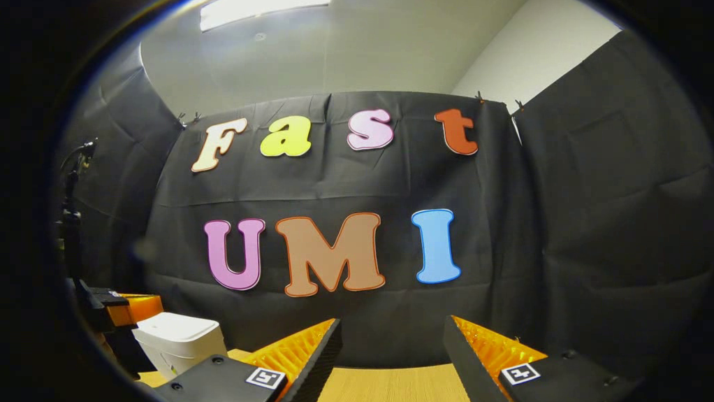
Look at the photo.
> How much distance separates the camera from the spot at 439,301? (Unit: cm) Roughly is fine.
70
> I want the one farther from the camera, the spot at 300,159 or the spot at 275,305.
spot at 300,159
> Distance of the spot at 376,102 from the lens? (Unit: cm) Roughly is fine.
97
